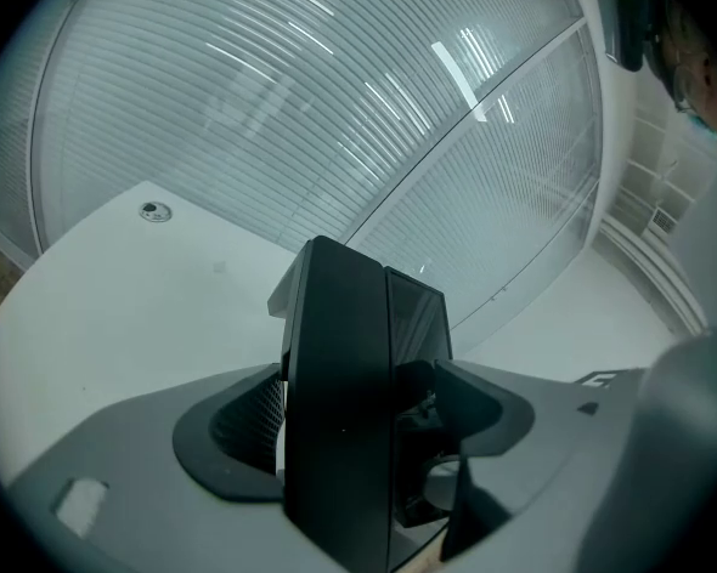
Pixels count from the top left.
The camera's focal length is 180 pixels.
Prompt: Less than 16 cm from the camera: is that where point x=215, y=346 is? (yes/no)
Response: No

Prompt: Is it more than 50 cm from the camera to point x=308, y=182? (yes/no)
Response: No

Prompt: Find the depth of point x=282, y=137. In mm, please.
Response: 309 mm

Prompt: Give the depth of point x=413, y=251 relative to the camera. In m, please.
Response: 0.639 m

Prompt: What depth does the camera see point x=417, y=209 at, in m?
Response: 0.521 m

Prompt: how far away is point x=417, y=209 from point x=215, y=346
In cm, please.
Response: 58.5 cm

